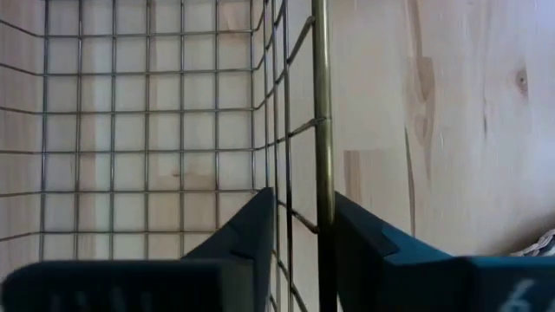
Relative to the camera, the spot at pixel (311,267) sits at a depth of 192 mm.
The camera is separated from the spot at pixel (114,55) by 208 mm.
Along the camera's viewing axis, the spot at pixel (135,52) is 208 mm out.
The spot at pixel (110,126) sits 205 mm from the camera.
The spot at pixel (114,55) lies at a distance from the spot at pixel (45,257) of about 154 mm.
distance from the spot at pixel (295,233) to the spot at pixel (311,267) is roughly 25 mm
